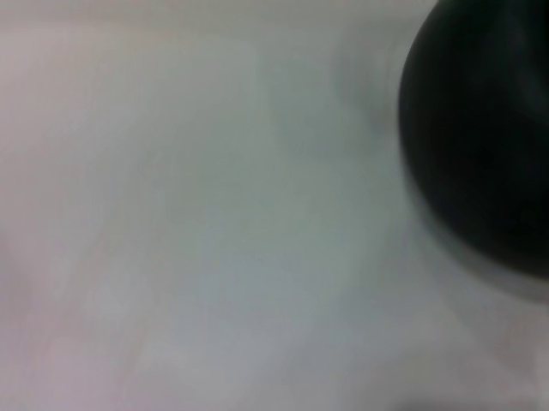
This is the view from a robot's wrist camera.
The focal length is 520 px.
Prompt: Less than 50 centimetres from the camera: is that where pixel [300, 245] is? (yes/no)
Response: Yes.

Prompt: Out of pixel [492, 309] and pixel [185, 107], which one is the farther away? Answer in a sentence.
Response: Pixel [185, 107] is further.

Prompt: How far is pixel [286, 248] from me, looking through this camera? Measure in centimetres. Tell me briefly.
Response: Roughly 21.9 centimetres from the viewpoint.

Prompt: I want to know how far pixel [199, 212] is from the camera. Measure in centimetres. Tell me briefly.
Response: Somewhere near 22.8 centimetres.

